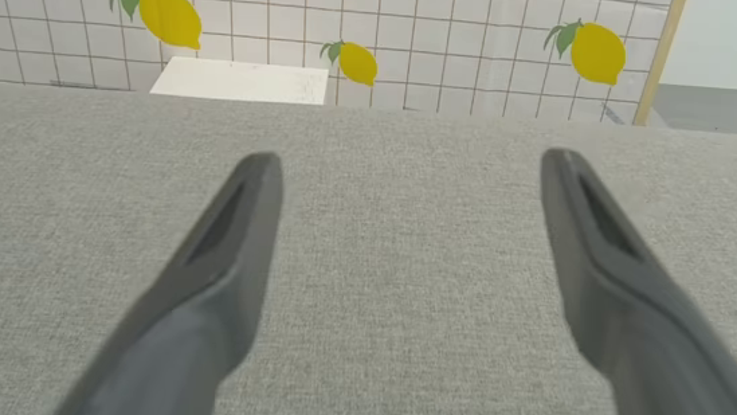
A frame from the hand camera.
the point at (728, 173) distance to camera: 368 mm
distance to the point at (453, 136) minus distance to the point at (381, 261): 104 mm
the point at (160, 112) range from camera: 379 mm
depth reading for the point at (116, 207): 299 mm
camera range to the point at (451, 327): 252 mm
d(the point at (728, 173), the point at (451, 327)): 220 mm
camera-to-point at (408, 289) distance: 267 mm
3D distance between the point at (453, 136) and the point at (381, 261): 130 mm
